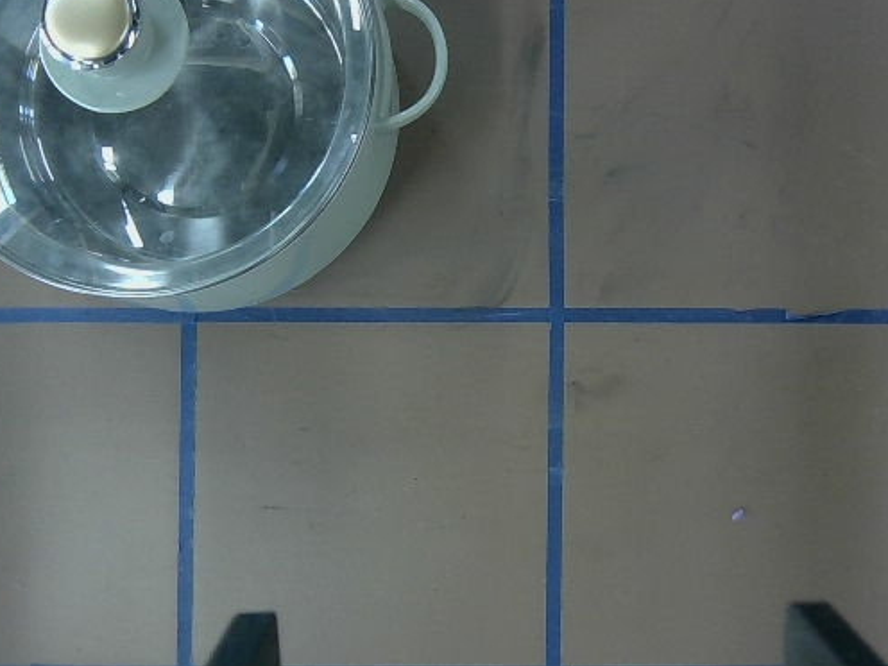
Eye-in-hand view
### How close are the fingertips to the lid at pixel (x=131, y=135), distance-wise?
About 42.1 centimetres

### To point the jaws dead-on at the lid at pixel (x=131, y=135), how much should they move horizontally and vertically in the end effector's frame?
20.8 centimetres to the left, 13.5 centimetres up

